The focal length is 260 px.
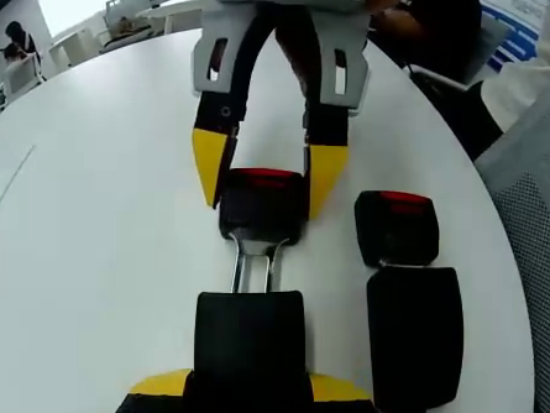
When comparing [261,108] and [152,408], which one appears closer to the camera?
[152,408]

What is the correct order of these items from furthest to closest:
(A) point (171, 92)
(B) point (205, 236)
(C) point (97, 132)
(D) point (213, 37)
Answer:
(A) point (171, 92), (C) point (97, 132), (B) point (205, 236), (D) point (213, 37)

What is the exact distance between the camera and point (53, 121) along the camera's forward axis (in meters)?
0.287

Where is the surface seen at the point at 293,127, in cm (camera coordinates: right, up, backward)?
(1.8, 7.2, -23.2)

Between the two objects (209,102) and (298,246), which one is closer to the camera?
(209,102)

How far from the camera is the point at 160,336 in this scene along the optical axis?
0.121 metres

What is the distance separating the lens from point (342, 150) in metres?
0.141

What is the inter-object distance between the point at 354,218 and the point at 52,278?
225mm

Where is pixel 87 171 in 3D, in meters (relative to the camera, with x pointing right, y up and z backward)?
(-0.178, 0.042, -0.205)

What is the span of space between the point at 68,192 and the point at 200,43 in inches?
7.04

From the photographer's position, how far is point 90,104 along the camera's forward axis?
29.7cm

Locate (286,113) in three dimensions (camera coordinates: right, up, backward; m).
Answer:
(0.012, 0.092, -0.247)

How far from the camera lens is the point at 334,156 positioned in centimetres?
14.2

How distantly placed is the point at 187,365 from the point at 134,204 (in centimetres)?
12.4

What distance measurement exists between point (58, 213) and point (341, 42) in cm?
25.1

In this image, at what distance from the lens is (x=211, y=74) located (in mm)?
137

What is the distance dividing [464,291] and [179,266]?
0.192m

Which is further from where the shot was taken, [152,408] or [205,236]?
[205,236]

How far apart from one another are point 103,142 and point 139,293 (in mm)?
185

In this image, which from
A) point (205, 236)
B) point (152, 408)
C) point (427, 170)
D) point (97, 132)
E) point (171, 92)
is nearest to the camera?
point (152, 408)

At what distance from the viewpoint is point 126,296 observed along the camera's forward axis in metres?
0.134

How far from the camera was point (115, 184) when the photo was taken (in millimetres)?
191

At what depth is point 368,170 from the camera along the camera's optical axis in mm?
201
